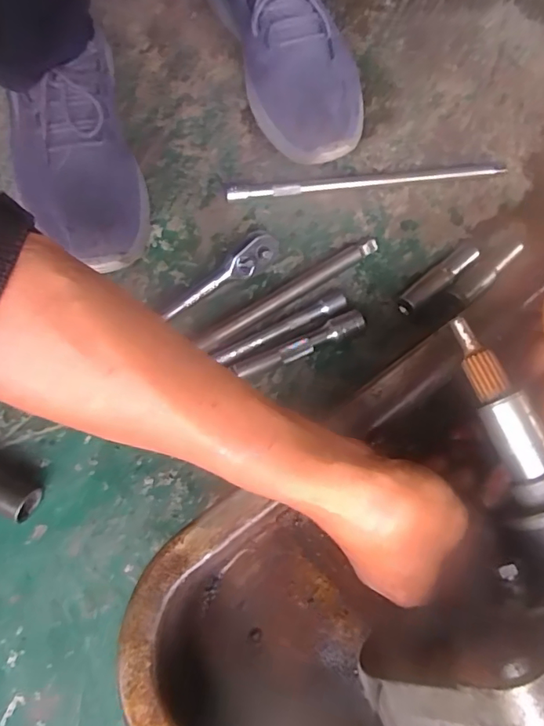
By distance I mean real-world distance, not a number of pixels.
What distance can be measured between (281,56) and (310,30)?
0.04 meters

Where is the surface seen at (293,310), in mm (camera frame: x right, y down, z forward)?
(18, -44, 427)

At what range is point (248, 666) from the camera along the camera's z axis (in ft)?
1.12

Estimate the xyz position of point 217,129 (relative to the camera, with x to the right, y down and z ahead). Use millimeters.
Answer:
(-51, -218, 484)

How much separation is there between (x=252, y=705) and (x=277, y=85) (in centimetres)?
46.9

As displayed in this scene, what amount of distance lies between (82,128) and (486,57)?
1.295 feet

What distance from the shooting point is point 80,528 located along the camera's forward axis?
373 millimetres

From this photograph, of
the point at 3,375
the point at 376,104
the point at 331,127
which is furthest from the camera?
the point at 376,104

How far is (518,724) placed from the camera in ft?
0.62

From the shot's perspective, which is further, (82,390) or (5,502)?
(5,502)

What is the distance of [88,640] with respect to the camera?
35.0 cm

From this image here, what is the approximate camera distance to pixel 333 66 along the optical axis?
453mm

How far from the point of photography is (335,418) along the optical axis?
1.025 ft

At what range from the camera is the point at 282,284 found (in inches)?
17.17

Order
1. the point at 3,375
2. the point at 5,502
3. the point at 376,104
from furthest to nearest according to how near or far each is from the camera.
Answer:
1. the point at 376,104
2. the point at 5,502
3. the point at 3,375

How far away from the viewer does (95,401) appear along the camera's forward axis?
20.6 cm

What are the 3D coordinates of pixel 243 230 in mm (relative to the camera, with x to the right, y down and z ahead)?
(-25, -115, 451)

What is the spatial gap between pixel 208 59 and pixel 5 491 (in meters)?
0.43

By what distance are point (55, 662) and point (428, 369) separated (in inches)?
12.22

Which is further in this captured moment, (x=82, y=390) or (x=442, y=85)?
(x=442, y=85)

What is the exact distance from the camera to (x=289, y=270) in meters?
0.44

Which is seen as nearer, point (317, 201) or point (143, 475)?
point (143, 475)

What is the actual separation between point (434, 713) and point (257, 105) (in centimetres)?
45.8
